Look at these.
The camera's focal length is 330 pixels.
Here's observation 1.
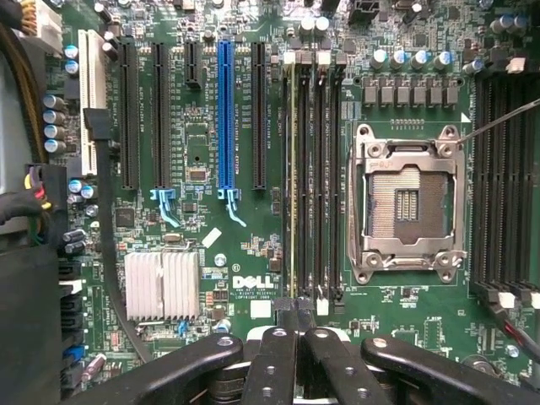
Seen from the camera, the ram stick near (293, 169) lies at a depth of 19.0 centimeters.
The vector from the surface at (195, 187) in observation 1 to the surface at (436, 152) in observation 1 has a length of 15.7 centimeters.
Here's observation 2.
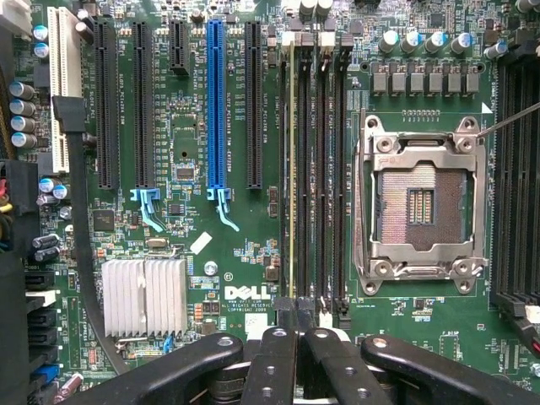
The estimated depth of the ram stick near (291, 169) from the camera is 18.5 centimeters.
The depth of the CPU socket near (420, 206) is 19.0 centimeters.
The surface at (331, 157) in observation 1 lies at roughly 21.2 centimeters from the camera.
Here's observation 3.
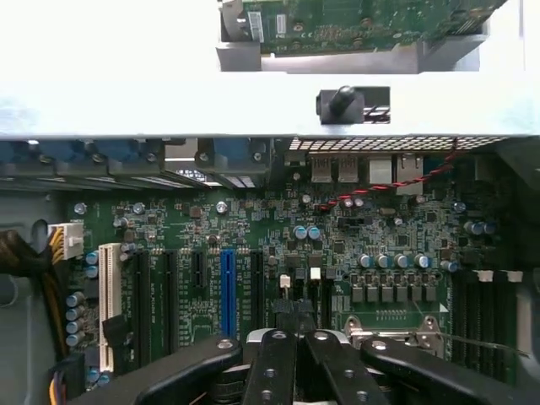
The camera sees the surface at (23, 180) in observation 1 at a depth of 20.0 centimeters.
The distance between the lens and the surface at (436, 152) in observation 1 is 21.2 centimeters.
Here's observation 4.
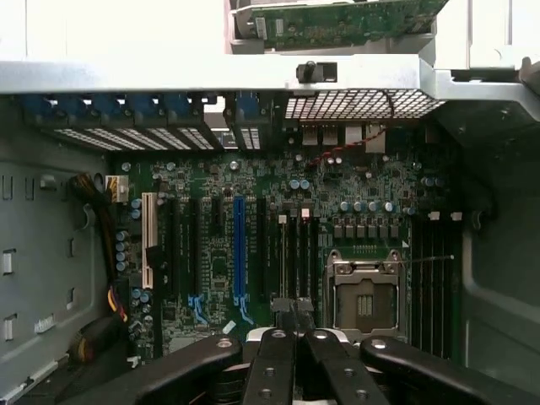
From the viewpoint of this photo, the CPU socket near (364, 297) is 30.7 centimeters away.
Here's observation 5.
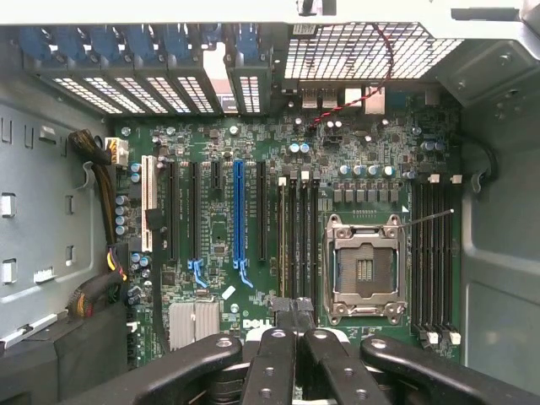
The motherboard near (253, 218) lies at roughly 30.9 centimeters from the camera.
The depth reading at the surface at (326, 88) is 28.9 centimeters.
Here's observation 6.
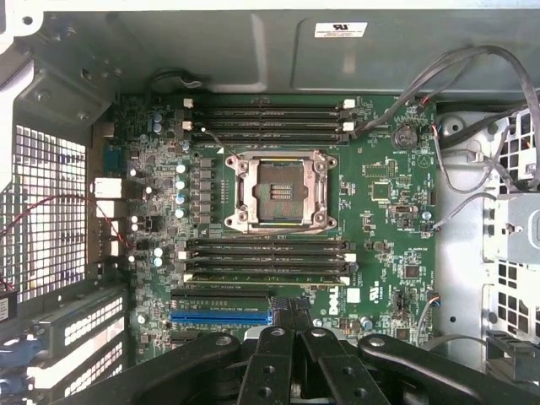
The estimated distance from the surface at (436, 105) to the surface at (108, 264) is 34.4 centimeters.
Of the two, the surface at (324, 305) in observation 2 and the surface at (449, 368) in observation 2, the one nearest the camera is the surface at (449, 368) in observation 2.
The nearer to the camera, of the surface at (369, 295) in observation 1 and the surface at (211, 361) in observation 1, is the surface at (211, 361) in observation 1.
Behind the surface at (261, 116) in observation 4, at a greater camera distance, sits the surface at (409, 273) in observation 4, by 10.9 centimeters.
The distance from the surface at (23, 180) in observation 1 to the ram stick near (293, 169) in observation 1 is 16.4 centimeters.
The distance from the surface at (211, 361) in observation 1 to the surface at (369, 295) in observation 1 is 15.3 centimeters.
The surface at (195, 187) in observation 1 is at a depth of 21.4 centimeters.
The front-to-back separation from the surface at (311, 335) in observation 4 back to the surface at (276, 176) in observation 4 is 20.0 centimeters.
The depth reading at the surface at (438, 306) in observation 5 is 30.7 centimeters.
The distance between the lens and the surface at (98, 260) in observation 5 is 29.1 centimeters.
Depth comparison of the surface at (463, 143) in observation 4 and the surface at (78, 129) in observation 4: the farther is the surface at (463, 143) in observation 4.
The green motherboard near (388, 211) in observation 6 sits 30.7 centimeters from the camera.
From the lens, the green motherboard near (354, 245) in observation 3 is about 23.8 centimeters away.
